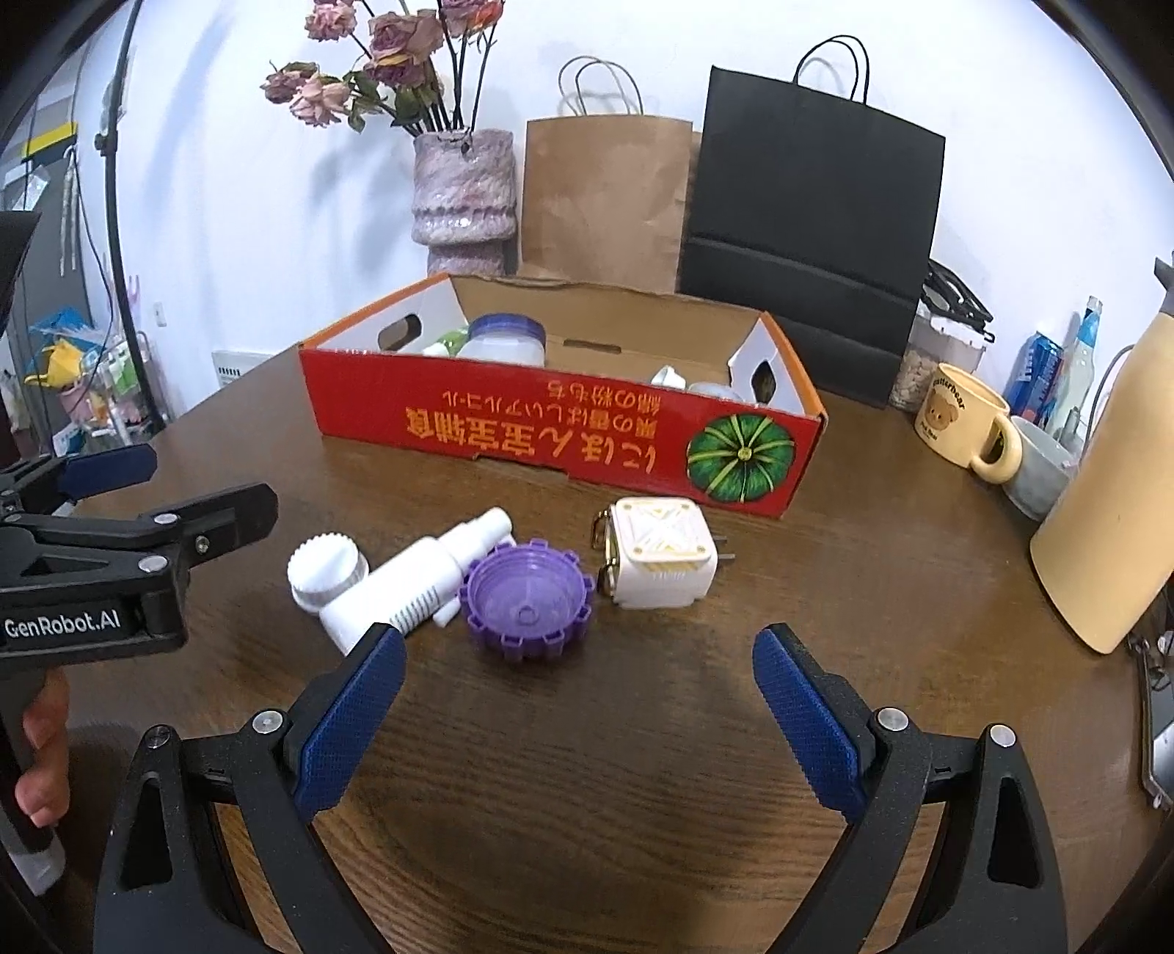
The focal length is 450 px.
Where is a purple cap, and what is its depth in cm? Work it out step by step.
Location: (523, 597)
Edge pixels: (462, 606), (590, 594)
Apparent size = √((590 - 462)² + (606 - 594)²) = 129 px
Physical size ≈ 5.0 cm
Distance from the camera = focal length × physical size / apparent size = 450 × 5.0 / 129 = 17.4 cm
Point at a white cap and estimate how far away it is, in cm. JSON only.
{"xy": [328, 564], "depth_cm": 17.8}
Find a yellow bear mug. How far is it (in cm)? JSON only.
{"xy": [963, 419], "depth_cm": 30.7}
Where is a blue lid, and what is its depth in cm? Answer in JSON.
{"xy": [491, 323], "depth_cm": 32.0}
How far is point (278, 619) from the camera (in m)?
0.169
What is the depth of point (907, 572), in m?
0.217
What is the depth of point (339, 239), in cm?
60.0
